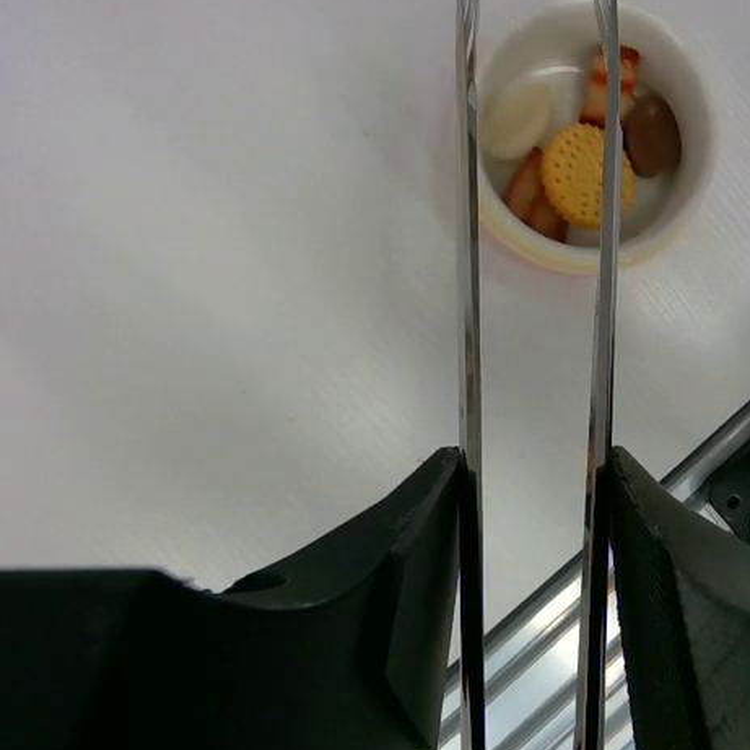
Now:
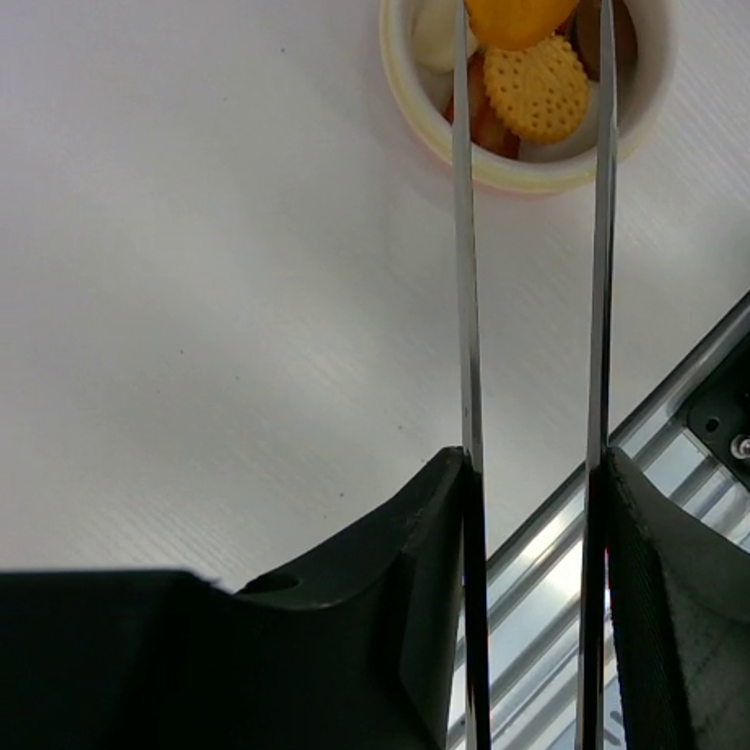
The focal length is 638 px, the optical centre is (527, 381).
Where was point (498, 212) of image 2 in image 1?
[543, 287]
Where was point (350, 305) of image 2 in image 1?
[400, 361]
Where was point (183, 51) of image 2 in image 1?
[278, 129]
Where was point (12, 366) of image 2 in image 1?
[93, 393]
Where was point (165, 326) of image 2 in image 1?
[231, 367]
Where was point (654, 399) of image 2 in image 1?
[679, 473]
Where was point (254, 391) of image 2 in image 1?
[304, 434]
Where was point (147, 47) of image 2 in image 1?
[248, 125]
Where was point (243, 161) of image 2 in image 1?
[318, 226]
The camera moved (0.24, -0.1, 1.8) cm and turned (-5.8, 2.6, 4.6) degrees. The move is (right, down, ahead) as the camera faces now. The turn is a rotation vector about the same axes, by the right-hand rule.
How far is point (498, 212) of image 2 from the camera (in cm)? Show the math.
In image 1: (543, 287)
Lens distortion: small
Without the rotation = (543, 287) rotated by (5.8, -2.6, -4.6) degrees = (504, 220)
Shift in y = 220 - 212 = 8 px, too small to triangulate
Estimated depth ~ 29.3 cm
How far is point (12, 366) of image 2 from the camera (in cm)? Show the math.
In image 1: (93, 393)
Lens distortion: too large to triangulate
Estimated depth ~ 26.4 cm
